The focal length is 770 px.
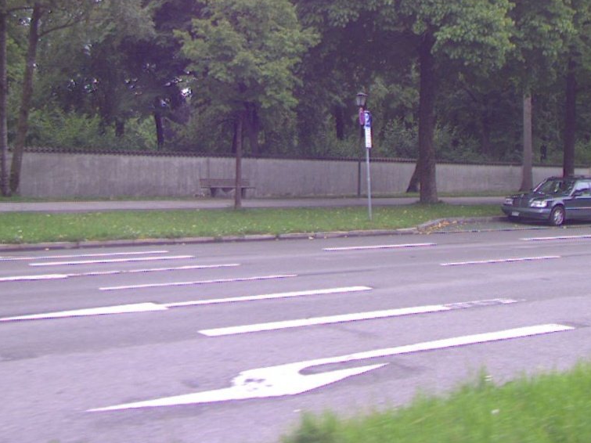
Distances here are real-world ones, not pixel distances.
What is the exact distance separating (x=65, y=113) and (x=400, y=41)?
43.7ft

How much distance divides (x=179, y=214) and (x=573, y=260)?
9649 mm

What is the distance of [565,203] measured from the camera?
81.5 ft

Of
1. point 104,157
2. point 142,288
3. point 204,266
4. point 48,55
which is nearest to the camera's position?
point 142,288

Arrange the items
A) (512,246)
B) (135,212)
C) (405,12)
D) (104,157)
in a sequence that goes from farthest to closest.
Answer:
1. (104,157)
2. (405,12)
3. (135,212)
4. (512,246)

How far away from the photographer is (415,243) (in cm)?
1570

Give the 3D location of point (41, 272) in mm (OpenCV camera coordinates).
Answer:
(-3427, 663, 10186)

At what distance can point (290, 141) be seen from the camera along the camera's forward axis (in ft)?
127

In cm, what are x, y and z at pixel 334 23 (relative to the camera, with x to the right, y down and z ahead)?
(120, -593, 2383)

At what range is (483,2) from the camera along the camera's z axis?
22504 millimetres

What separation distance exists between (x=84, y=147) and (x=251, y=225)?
1448cm

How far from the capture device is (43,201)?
21.7 meters

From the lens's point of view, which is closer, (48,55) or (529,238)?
(529,238)

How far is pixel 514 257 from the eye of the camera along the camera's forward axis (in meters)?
12.9

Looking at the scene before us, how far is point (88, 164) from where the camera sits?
30.4 meters

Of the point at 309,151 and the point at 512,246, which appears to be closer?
the point at 512,246

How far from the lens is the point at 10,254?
12370 millimetres

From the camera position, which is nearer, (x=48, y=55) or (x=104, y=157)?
(x=104, y=157)

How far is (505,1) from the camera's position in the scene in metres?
22.5

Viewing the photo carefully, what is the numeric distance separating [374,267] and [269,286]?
262 centimetres

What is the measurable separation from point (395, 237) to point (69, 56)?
24.1m

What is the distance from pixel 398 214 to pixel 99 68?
66.6ft

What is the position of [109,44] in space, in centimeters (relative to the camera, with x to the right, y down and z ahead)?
(-833, -761, 3343)
